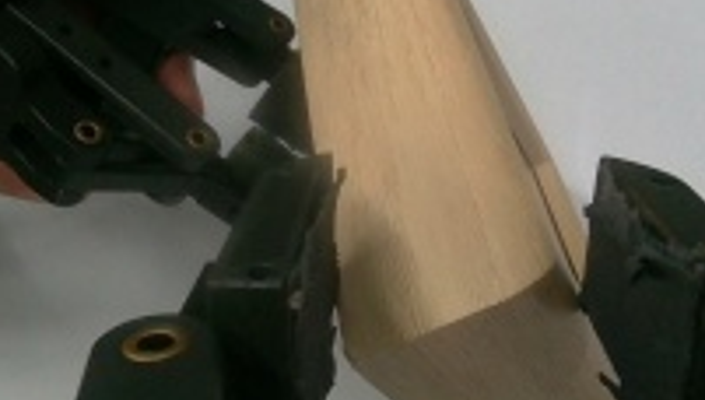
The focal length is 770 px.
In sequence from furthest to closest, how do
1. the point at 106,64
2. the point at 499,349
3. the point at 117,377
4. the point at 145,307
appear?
1. the point at 145,307
2. the point at 106,64
3. the point at 499,349
4. the point at 117,377

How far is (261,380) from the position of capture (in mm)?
73

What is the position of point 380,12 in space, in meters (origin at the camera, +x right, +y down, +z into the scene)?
(0.005, -0.032, 0.129)

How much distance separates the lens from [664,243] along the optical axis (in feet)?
0.254

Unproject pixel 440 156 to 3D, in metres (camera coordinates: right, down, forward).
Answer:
(0.011, -0.006, 0.097)

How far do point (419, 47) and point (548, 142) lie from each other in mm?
168

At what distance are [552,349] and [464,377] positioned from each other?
0.038ft

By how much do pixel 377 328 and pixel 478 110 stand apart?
0.034m

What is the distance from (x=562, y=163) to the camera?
0.266m

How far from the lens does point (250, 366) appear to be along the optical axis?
72mm

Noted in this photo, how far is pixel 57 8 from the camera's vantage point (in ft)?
0.509

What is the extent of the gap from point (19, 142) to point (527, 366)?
0.104 metres

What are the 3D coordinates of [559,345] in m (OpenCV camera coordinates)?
(0.026, 0.018, 0.094)

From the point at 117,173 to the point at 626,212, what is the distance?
3.98 inches

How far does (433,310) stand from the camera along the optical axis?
0.282ft

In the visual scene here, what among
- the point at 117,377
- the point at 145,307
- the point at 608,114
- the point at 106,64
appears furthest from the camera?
the point at 608,114

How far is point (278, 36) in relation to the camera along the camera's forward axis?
0.189 metres

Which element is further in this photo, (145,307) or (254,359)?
(145,307)

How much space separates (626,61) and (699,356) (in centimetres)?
24.7

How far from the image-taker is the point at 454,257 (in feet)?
0.290

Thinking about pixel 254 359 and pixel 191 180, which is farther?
pixel 191 180

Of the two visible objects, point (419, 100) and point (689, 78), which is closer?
point (419, 100)

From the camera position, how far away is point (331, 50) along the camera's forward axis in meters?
0.131
